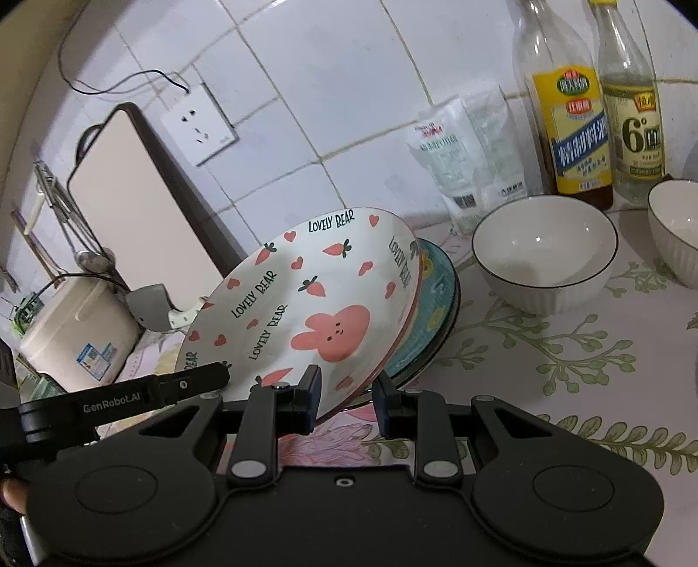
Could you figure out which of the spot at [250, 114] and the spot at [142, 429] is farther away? The spot at [250, 114]
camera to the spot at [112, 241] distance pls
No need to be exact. About 49 centimeters
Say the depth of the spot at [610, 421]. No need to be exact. About 14 centimeters
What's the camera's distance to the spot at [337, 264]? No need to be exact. About 23 centimeters
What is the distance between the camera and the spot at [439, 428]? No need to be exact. About 7 centimeters
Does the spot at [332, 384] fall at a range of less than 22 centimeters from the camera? Yes
